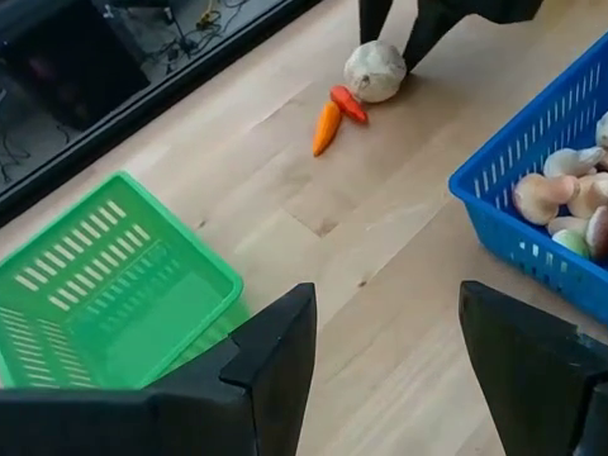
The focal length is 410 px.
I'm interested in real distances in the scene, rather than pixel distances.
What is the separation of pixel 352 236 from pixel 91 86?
247.0 centimetres

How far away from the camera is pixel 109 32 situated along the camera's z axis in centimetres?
226.2

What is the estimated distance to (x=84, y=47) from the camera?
86.99 inches

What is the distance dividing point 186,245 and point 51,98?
2.491m

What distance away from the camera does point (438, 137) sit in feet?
0.960

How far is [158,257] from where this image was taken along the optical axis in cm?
31.0

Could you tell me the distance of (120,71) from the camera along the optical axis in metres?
2.349

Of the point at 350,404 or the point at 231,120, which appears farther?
the point at 231,120

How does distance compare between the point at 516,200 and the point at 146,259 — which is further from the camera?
the point at 146,259

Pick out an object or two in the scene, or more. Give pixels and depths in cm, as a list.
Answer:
- orange carrot [327, 127]: 32.3 cm

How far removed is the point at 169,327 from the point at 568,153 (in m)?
0.267

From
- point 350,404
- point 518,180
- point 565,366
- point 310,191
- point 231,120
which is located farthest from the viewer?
point 231,120

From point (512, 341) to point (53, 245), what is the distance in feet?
0.946

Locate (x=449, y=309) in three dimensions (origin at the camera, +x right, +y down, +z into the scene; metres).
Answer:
(0.079, 0.044, 0.216)

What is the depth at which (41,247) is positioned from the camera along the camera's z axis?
27.7cm

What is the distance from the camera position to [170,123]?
0.417 meters

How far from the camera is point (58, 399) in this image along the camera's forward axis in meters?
0.037

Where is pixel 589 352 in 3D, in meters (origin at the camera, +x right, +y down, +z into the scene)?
(0.046, 0.020, 0.061)
